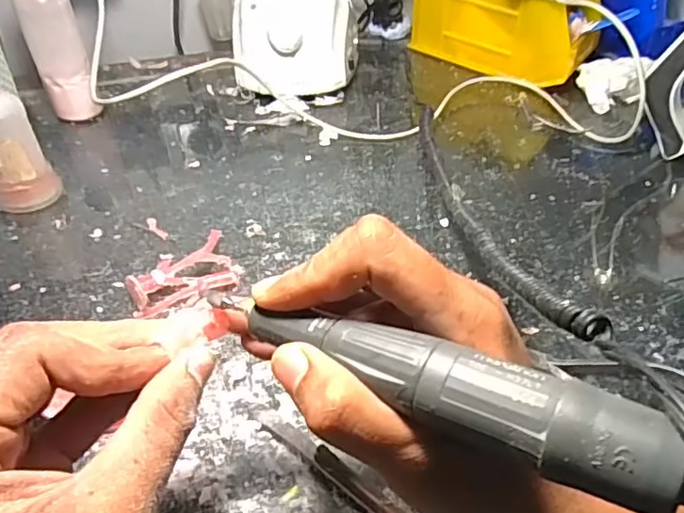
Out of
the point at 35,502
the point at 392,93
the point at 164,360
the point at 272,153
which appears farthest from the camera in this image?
the point at 392,93

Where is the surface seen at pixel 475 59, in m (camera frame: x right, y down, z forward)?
(0.136, -0.197, 0.599)

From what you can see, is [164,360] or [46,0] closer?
[164,360]

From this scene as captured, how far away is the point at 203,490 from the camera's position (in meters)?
0.287

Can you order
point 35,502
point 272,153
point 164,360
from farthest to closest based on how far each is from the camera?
point 272,153 > point 164,360 > point 35,502

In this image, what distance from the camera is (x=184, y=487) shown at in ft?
0.950

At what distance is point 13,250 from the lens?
1.349ft

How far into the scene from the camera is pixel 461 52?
0.604 metres

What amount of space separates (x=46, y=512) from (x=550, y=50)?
53.1cm

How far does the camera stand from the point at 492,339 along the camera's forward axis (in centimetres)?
18.8

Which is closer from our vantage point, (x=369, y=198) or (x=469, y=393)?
(x=469, y=393)

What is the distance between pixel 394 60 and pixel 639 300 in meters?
0.362

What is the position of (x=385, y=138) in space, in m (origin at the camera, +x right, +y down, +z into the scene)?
(0.039, -0.100, 0.513)

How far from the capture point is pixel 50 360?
0.187 metres

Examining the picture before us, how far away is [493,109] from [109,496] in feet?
1.560

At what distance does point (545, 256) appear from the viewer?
1.328 feet

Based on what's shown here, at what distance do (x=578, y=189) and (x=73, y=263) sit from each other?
367 mm

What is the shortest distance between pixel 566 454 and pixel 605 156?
16.38 inches

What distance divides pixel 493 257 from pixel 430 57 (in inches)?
14.98

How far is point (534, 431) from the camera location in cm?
15.2

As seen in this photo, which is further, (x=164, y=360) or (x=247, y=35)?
(x=247, y=35)

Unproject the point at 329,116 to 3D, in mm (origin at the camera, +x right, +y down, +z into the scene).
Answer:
(-9, -123, 538)

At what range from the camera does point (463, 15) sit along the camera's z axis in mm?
579
